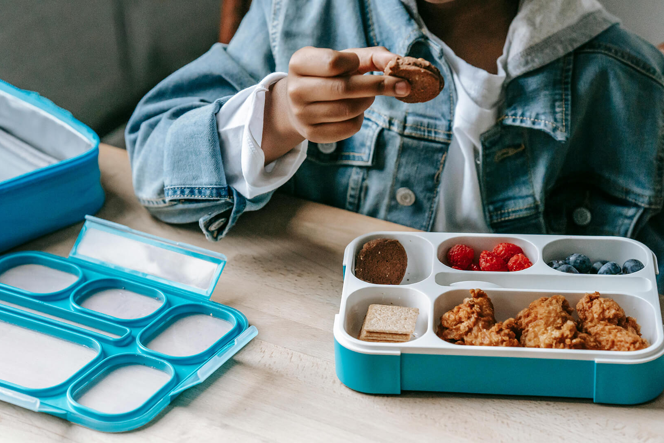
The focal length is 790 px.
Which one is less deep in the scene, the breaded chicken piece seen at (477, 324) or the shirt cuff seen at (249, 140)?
The breaded chicken piece
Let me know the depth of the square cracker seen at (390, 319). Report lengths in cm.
66.6 cm
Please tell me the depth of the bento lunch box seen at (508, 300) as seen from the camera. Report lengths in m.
0.697 m
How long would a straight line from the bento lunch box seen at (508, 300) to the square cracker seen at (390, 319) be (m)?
0.112 m
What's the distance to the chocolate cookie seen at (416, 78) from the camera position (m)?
0.686 m
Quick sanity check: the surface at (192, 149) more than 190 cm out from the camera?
No
